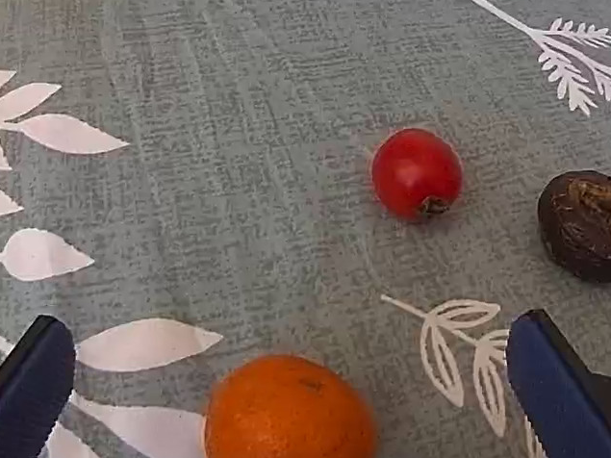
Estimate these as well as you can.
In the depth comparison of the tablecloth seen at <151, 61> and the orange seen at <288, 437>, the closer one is the orange.
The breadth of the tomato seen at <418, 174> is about 0.03 meters.
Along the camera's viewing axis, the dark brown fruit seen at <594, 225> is 0.17 meters out.
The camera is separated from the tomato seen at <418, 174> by 0.18 meters.
